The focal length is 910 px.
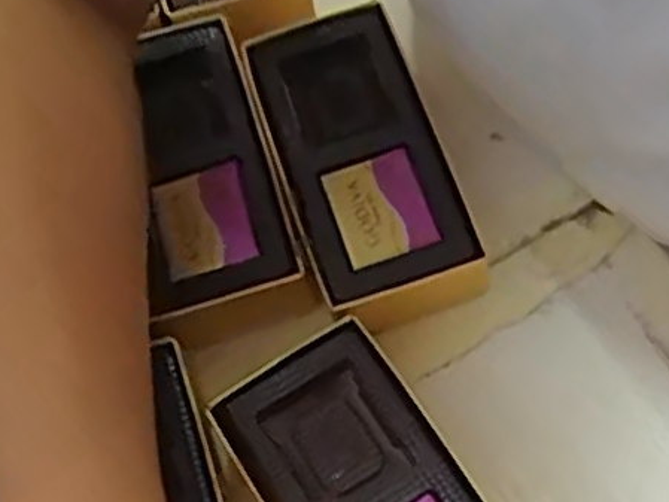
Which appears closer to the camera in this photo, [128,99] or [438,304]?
[128,99]

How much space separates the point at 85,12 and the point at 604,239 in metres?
0.189

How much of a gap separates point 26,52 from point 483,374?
0.174m

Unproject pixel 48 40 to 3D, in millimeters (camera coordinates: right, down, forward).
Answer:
(-80, -58, 273)

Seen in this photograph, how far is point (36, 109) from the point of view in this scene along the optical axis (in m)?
0.269

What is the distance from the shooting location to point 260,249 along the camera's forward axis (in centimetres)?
31.3

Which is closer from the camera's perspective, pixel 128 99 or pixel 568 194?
pixel 128 99

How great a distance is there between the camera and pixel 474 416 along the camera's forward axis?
0.307 meters

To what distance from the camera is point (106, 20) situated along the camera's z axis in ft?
0.939

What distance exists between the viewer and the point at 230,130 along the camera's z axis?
1.104ft

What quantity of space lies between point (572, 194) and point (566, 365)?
2.65 inches

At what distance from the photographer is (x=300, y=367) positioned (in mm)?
290

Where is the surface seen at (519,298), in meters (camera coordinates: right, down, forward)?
(0.067, 0.017, 0.324)

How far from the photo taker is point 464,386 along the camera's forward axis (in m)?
0.312

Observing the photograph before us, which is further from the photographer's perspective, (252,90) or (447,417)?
(252,90)

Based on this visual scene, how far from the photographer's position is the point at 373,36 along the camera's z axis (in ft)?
1.125

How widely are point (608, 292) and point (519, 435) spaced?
6.3cm

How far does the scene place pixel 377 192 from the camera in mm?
314

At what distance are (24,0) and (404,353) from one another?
0.523ft

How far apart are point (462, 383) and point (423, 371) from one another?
1.4 cm

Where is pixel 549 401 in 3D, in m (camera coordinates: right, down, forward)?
(0.075, 0.052, 0.307)
